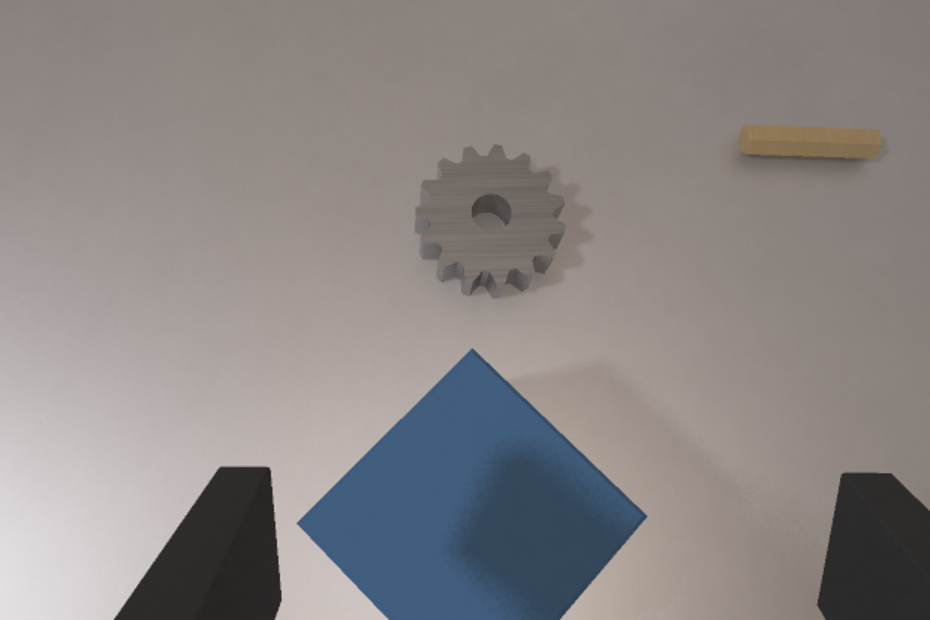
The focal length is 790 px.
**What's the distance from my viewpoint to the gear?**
20.4 cm.

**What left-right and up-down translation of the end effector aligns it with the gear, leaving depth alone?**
0.4 cm left, then 2.1 cm up.

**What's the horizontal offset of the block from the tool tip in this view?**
1.1 cm left.

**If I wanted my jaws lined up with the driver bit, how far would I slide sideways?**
8.2 cm right.

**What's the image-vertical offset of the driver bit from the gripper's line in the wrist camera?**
3.2 cm up.

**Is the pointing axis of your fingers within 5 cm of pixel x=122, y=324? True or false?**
False.

